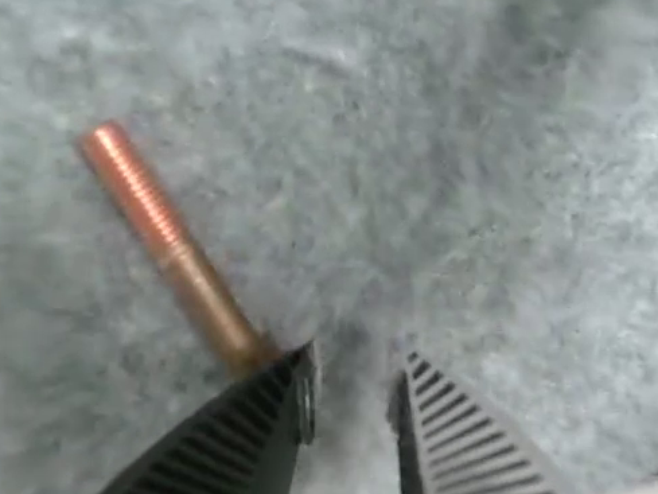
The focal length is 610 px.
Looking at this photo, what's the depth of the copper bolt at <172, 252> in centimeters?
13.1 cm
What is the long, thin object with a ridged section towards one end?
A threaded metal bolt
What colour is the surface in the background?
The surface is a mottled grey.
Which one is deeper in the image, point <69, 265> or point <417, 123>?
Point <69, 265>
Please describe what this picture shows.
A copper-coloured threaded bolt lies on a mottled grey surface, with the two ribbed fingers of a gripper visible at the bottom of the image.
